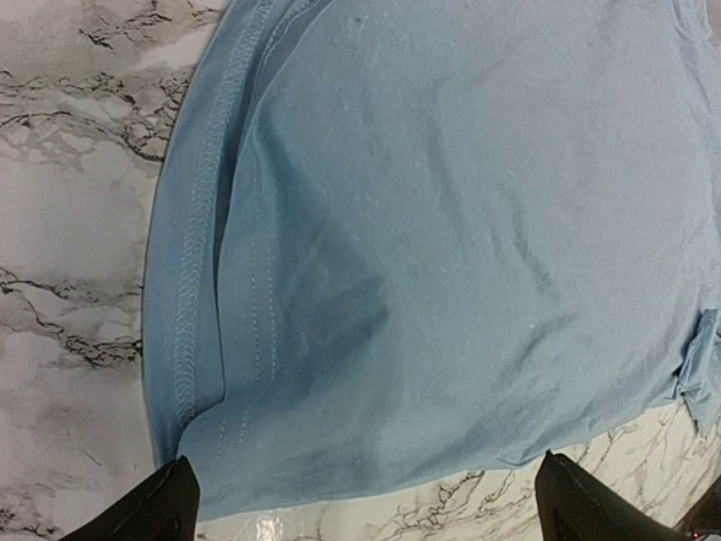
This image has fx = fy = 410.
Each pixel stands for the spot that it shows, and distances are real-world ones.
What distance is there between pixel <20, 314> and pixel <366, 313>? Don't use digits.
Thirteen centimetres
Is it more than 40 centimetres from the camera to pixel <511, 270>? Answer yes or no.
No
Between pixel <310, 232> and pixel <530, 521>, what's closest to the camera?
Pixel <310, 232>
How far does pixel <375, 162> lie from the point of view of this shot? Don't use digits.
Seventeen centimetres
Could you estimate how far pixel <366, 313> is from the camera? Don't use digits.
Seventeen centimetres
Can you tell if pixel <524, 28> is more than 40 centimetres away from the camera? Answer yes or no.
No
